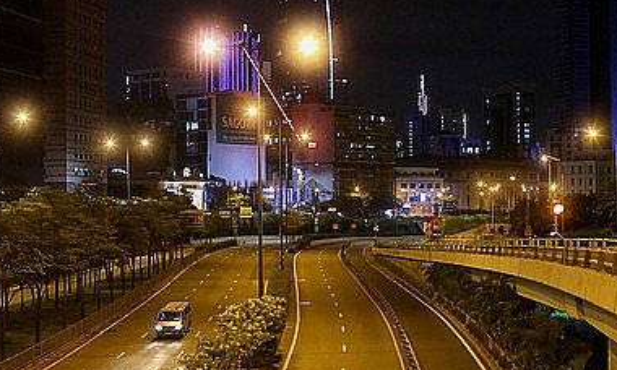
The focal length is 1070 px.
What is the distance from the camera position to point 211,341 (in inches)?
1316

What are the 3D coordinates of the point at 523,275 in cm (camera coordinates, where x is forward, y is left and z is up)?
(4189, -845, -355)

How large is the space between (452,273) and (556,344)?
1352 inches

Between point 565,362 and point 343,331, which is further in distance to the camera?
point 343,331

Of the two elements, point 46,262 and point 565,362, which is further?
point 46,262

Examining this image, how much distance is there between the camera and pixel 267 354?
41242 millimetres

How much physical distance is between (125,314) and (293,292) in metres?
10.6

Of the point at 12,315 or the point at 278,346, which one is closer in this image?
the point at 278,346

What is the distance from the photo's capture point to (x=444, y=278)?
68667 mm

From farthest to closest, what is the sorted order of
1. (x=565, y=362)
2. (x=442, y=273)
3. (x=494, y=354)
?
(x=442, y=273), (x=494, y=354), (x=565, y=362)

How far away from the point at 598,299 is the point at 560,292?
36.5 ft

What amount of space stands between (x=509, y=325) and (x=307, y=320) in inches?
575

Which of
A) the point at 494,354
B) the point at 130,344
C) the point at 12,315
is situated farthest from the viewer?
the point at 12,315

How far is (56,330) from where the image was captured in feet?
180

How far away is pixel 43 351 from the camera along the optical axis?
45.4 m

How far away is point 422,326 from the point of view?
52372 millimetres

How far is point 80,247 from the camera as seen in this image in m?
54.9

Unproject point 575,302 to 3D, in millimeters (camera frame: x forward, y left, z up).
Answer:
(33012, -8290, -3660)

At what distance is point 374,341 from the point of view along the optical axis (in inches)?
1861

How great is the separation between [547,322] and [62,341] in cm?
2144

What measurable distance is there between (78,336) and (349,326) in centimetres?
1280

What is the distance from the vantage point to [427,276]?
243 feet

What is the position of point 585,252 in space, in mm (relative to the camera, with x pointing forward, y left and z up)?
(29923, -7799, -1904)
